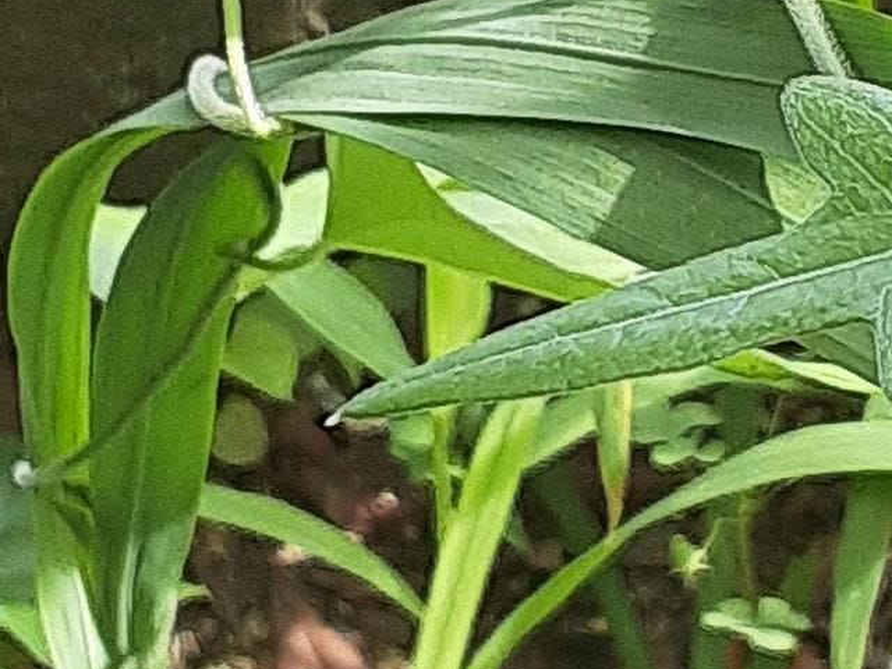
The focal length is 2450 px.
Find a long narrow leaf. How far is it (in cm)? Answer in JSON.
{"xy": [308, 540], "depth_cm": 34.3}
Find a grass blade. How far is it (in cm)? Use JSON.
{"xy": [860, 588], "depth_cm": 34.4}
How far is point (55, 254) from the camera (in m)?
0.274
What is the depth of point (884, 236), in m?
0.204
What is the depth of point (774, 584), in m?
0.375
